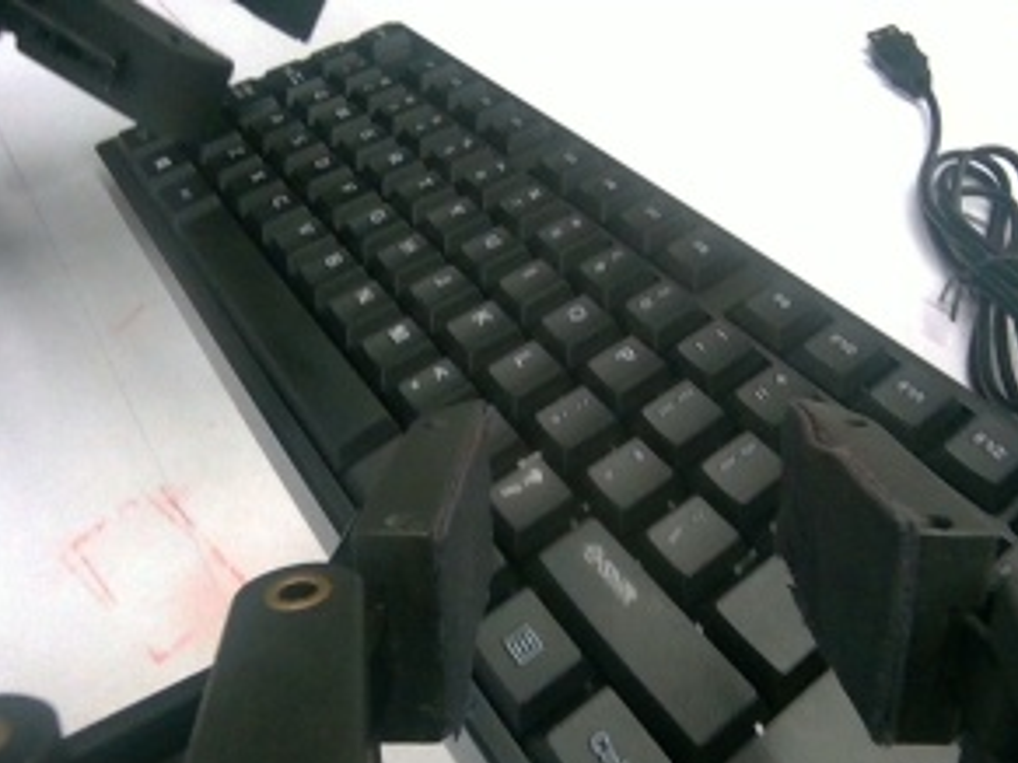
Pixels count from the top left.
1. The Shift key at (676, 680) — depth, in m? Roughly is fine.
0.13
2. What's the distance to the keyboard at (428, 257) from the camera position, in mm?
208
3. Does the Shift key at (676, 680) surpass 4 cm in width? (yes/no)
no
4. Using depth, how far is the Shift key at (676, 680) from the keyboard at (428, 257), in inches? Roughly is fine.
5
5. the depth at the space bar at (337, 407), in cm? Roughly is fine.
18
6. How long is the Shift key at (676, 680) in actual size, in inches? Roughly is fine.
2
